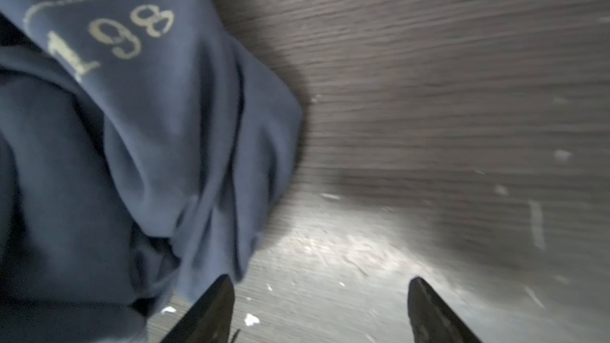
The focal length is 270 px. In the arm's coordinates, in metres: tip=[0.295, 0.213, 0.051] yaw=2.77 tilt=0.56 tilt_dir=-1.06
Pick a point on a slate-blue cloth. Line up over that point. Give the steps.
Slate-blue cloth: at (129, 128)
Where the gripper would land: (354, 241)
Error right in the image ≈ -0.068 m
Error up in the image ≈ 0.052 m
Image right, in the arm's axes = (cos(yaw), sin(yaw)) = (cos(2.77), sin(2.77)) = (-0.932, 0.363)
Image up, in the arm's axes = (-sin(yaw), cos(yaw)) = (-0.363, -0.932)
Move = error right * image right + error up * image up = -0.068 * (-0.932, 0.363) + 0.052 * (-0.363, -0.932) = (0.045, -0.073) m
New position = tip + move = (0.295, 0.213) + (0.045, -0.073) = (0.340, 0.140) m
Length of the move = sqrt(0.045^2 + (-0.073)^2) = 0.086 m
Lined up before the move (within 0.02 m)? 0.086 >= 0.02, so no
